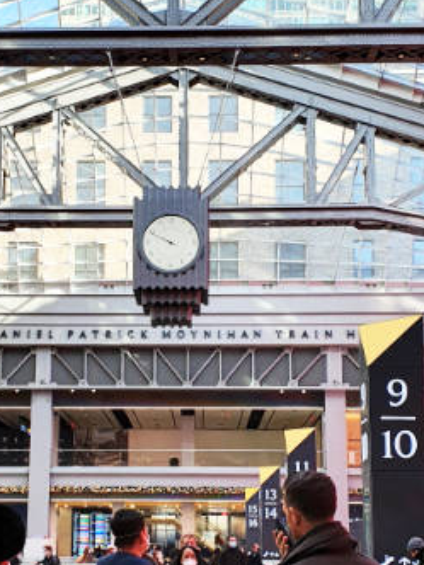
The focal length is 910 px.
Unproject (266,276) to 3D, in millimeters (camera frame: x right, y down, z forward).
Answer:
(2214, -169, 37900)

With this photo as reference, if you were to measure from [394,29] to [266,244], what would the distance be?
25397 millimetres

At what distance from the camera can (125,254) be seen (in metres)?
38.1

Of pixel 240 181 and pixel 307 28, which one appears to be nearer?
pixel 307 28

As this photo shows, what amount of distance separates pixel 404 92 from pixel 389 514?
16.4 metres

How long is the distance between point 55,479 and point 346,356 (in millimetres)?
13100

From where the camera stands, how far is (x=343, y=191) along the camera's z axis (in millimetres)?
35600

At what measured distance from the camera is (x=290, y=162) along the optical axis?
1361 inches

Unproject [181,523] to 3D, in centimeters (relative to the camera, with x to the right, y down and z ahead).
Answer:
(-137, 1082, 3974)

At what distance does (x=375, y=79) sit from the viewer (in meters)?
26.0

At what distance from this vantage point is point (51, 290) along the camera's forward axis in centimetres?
3804

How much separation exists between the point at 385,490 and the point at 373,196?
10.4 metres

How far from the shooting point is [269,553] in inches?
939

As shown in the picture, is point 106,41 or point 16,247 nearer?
point 106,41

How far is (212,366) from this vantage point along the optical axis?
3745cm

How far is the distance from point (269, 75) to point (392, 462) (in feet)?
51.6

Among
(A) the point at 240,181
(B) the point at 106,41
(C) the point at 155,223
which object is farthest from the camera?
(A) the point at 240,181

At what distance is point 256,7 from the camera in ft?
80.1

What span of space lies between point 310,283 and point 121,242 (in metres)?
8.00

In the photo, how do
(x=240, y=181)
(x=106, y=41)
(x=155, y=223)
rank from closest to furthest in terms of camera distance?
1. (x=106, y=41)
2. (x=155, y=223)
3. (x=240, y=181)

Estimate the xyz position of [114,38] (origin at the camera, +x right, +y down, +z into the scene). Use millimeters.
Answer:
(-1295, -3170, 12377)

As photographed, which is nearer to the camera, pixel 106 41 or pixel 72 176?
pixel 106 41

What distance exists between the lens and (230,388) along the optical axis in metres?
37.1
